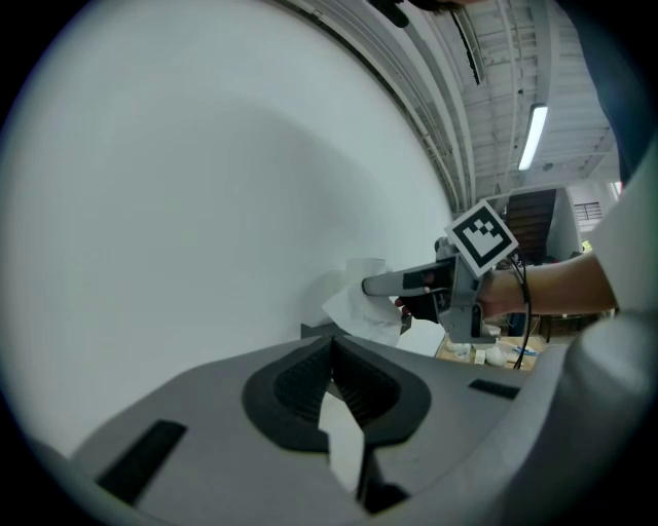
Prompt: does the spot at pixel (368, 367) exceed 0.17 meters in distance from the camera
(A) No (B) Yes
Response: (A)

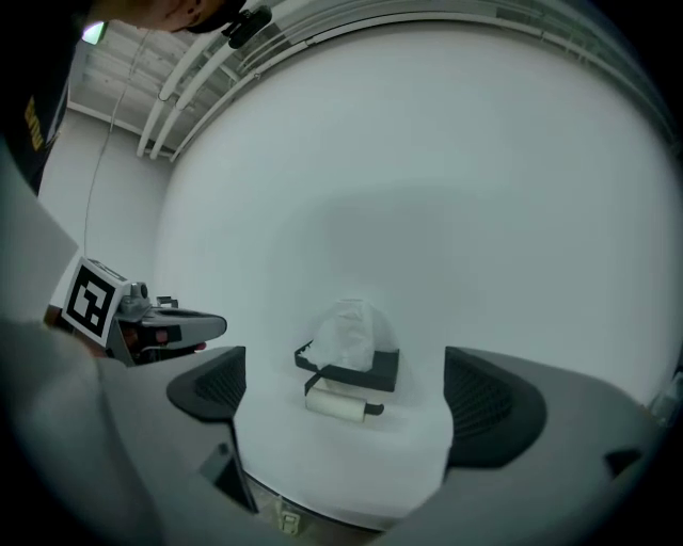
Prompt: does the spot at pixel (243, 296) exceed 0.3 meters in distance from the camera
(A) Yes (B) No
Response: (A)

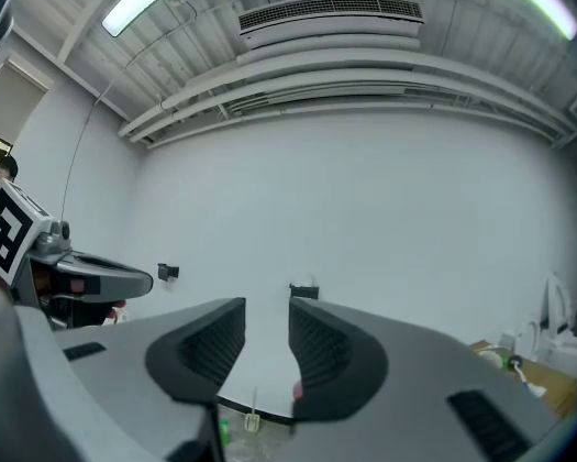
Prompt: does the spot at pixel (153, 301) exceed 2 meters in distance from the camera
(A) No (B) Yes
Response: (A)

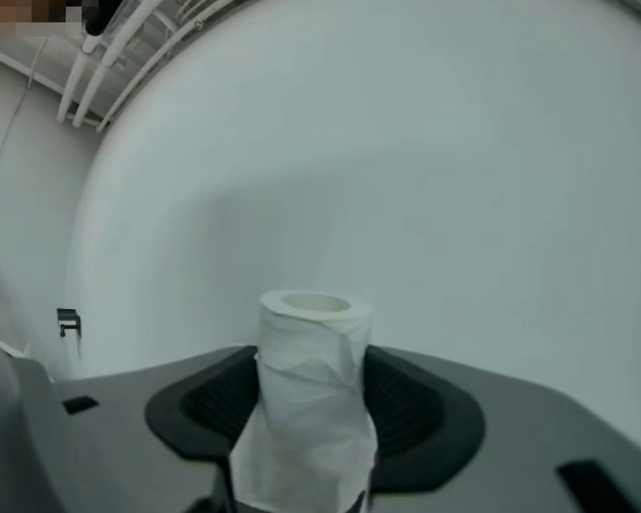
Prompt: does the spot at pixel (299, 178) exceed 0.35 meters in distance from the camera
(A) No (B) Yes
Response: (A)

